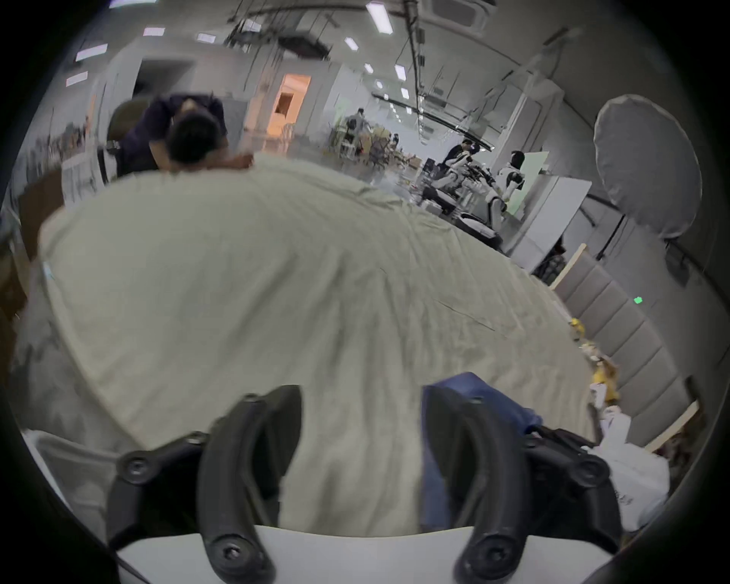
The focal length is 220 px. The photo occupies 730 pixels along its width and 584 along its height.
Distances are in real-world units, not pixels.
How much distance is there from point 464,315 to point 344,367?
0.916 feet

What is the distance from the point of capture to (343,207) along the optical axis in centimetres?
58.8

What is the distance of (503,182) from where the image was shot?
7.368ft

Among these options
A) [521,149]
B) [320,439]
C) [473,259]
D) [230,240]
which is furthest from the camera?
[521,149]

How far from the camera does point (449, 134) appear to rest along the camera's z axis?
205.28 inches

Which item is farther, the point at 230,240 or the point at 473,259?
the point at 473,259

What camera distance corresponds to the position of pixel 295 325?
0.236 m

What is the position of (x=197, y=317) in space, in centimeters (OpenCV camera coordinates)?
(-18.0, 2.7, 18.7)

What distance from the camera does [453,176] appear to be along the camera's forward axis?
343.5 centimetres

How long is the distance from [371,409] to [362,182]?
0.996 m

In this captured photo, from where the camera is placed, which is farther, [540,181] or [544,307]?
[540,181]

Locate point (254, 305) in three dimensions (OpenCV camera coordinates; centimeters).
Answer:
(-13.0, 1.4, 23.2)

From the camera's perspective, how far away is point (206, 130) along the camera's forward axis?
1.495 ft

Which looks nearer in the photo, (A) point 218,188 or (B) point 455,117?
(A) point 218,188

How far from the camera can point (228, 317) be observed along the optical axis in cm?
20.6

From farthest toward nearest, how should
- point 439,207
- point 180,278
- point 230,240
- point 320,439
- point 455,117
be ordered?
point 455,117 > point 439,207 > point 230,240 > point 180,278 > point 320,439

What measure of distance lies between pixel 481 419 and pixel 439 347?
0.802ft

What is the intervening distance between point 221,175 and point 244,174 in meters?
0.076

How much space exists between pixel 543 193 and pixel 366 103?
561.2 cm

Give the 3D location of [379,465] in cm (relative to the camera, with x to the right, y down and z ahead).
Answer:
(1.3, 15.4, 15.3)

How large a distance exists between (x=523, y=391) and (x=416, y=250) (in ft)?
1.336

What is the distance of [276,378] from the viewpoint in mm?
181

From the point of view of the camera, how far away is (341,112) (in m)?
5.059
